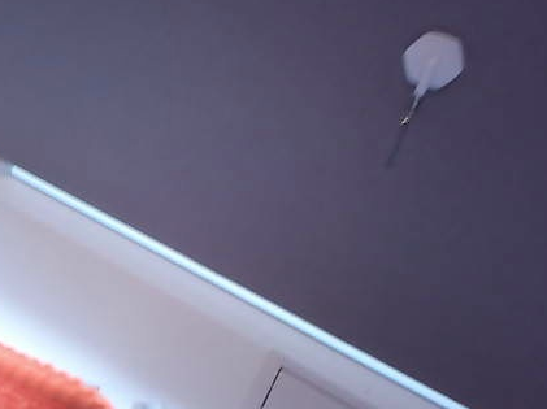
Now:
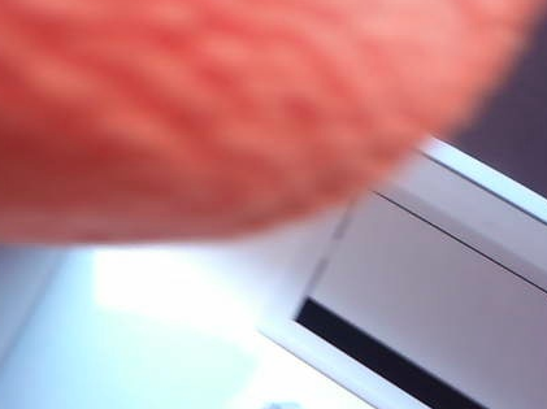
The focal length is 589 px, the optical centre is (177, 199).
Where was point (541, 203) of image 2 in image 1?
[399, 374]
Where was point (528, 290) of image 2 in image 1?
out of view
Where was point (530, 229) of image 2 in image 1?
[395, 392]
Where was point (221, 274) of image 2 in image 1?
out of view
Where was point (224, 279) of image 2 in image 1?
out of view
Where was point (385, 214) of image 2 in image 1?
[294, 388]
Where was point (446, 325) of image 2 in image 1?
out of view
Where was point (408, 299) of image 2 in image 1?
out of view
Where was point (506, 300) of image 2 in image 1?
out of view
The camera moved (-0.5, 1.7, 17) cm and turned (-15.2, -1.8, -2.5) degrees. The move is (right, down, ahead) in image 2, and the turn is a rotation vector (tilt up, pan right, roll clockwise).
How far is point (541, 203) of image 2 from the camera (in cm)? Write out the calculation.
Same point in image 1: (399, 374)
Lens distortion: small
With the camera's turn undone = (399, 374) rotated by (15.2, 1.8, 2.5) degrees = (406, 223)
Shift in x = 406 − 541 = -135 px
Pixels from centre = 406 − 177 = 229 px
Depth = (focal length × move right − pixels from centre × move ahead) ÷ shift = (589 × (-0.5) − 229 × 17) ÷ (-135) = (-294.5 − 3893) ÷ (-135) = -4187.5 ÷ (-135) = 31.0 cm
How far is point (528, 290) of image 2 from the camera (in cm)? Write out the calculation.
Same point in image 1: out of view, so can't triangulate
Estimated depth ≈ 29.0 cm
